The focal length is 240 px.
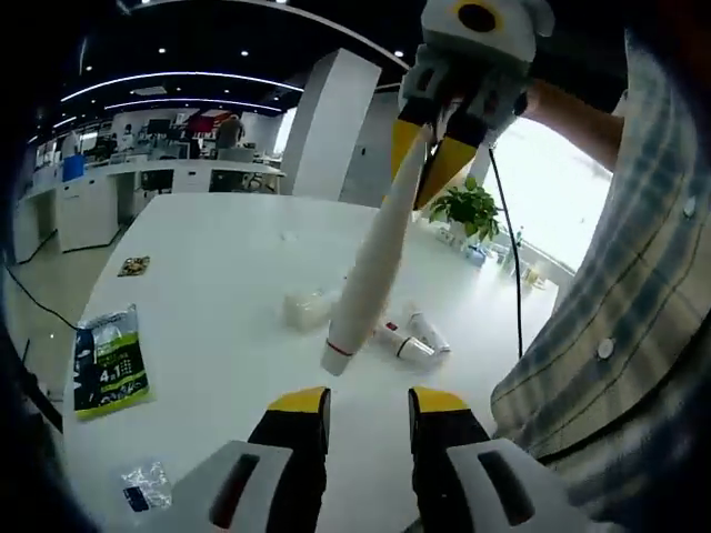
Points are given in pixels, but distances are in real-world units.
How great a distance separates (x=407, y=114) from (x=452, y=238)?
1.040 meters

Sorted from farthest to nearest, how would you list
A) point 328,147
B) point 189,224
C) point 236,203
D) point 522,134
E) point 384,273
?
point 328,147 → point 522,134 → point 236,203 → point 189,224 → point 384,273

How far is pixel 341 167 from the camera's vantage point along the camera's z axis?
2.718 metres

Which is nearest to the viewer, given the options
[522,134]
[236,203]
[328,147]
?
[236,203]

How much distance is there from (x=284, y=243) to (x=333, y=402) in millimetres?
416

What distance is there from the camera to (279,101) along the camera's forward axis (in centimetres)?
447.0

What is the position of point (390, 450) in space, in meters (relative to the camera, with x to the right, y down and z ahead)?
(0.023, 0.162, 0.182)

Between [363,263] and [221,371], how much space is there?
0.196 metres

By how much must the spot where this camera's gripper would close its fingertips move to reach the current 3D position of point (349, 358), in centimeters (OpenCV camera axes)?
(-1.0, 0.7, 4.3)

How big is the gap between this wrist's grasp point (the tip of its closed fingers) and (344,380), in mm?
140

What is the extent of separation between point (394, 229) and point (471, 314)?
447 millimetres

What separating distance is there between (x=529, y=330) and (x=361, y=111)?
2.979 metres

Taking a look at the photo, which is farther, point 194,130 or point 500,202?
point 194,130

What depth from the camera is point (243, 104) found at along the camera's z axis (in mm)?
4102

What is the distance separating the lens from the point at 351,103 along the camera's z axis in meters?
2.256

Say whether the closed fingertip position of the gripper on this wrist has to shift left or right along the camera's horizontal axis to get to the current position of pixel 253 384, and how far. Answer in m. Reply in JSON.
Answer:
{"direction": "left", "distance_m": 0.112}

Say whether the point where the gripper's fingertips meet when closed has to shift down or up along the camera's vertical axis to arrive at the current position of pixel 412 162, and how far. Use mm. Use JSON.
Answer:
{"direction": "up", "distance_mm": 109}

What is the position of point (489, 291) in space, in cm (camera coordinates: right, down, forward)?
(39.5, 3.3, 67.9)

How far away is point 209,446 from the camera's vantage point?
126 mm

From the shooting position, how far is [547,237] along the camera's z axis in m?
1.775

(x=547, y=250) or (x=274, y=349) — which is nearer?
(x=274, y=349)

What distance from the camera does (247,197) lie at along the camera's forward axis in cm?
86.2

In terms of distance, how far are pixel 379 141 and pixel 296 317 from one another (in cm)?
353.8

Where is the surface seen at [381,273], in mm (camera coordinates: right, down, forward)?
(9, -4, 132)

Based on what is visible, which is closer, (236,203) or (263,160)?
(236,203)

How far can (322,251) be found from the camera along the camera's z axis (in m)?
0.558

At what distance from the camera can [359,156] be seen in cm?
339.7
